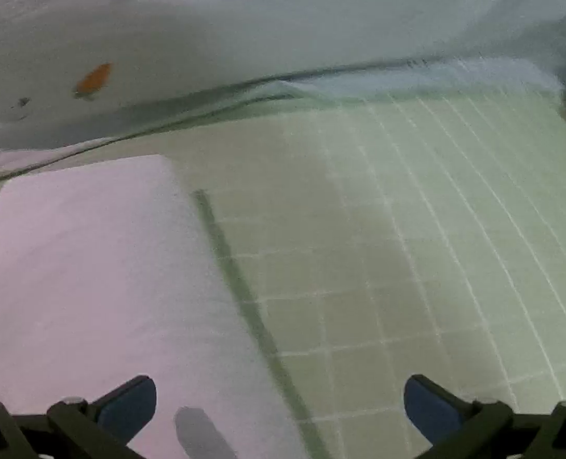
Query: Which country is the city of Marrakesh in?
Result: Morocco
Query: In this image, which is closer: the point at <231, 265> or the point at <287, 72>? Reply in plain English.
Result: The point at <231, 265>, I think.
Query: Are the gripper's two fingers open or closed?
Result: The gripper's fingers are open, with a wide gap between them.
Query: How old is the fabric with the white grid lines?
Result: Can't tell from the photo.
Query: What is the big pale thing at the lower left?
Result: It looks like a pillow.
Query: Please compute the straight-line distance between the point at <450, 453> and the point at <231, 265>. Reply in plain English.
Result: My estimate is 9.1 inches.
